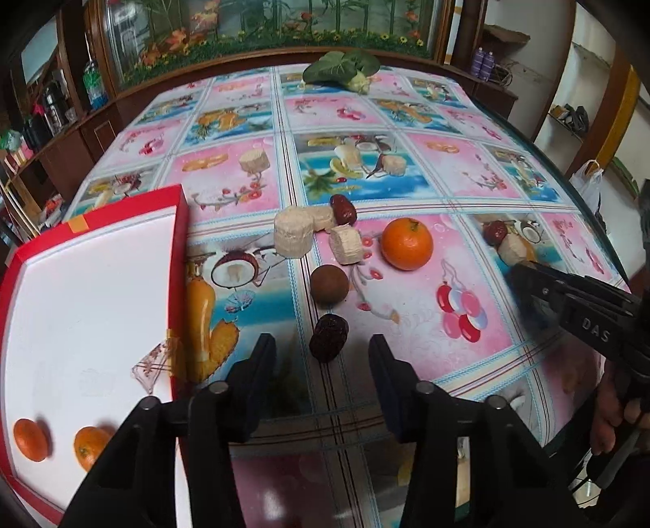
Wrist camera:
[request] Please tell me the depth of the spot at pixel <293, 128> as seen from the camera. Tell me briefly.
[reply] Its depth is about 270mm.
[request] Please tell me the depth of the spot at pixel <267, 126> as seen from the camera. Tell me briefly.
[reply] Its depth is about 274mm.
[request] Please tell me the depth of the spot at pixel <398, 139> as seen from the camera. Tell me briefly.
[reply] Its depth is about 266mm.
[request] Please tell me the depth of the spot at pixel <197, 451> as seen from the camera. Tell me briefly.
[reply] Its depth is about 46mm.
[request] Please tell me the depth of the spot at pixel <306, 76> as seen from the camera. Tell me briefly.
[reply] Its depth is about 357mm.
